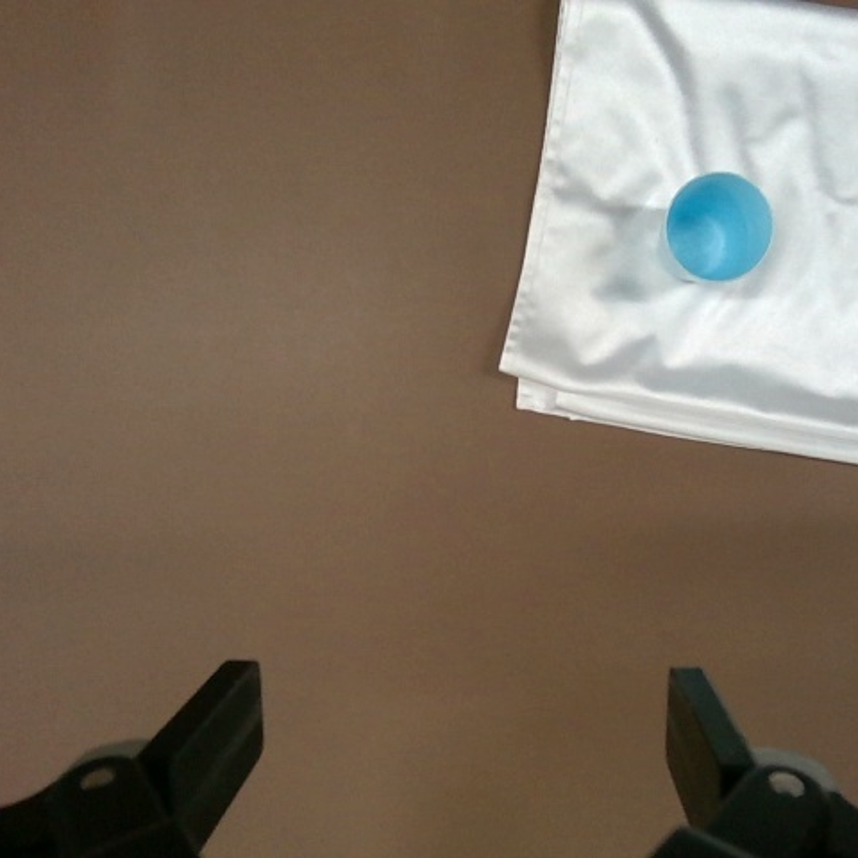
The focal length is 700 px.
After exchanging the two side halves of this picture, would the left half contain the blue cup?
Yes
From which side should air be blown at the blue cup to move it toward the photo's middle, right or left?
Right
